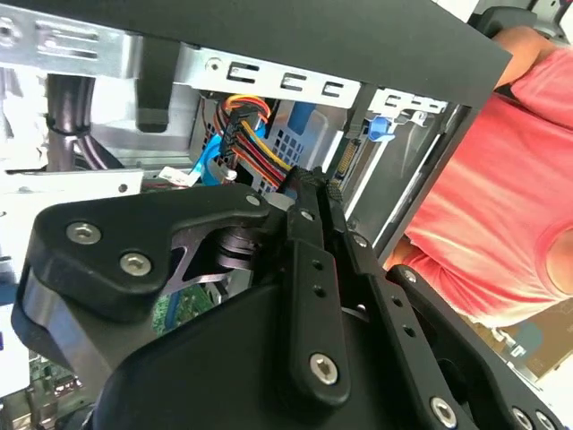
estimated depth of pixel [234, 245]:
11.2 cm
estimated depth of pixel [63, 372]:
36.6 cm
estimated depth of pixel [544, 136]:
61.8 cm
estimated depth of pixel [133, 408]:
5.0 cm
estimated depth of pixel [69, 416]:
33.5 cm
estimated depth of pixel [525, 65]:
61.0 cm
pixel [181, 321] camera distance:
40.1 cm
